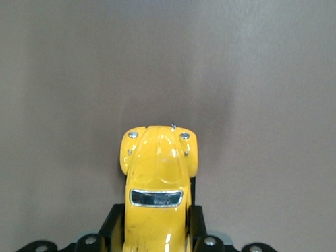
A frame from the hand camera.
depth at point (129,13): 17.3 cm
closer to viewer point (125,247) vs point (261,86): point (125,247)
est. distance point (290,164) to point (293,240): 5.5 cm
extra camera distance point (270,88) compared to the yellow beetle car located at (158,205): 3.1 cm
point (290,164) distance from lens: 17.8 cm
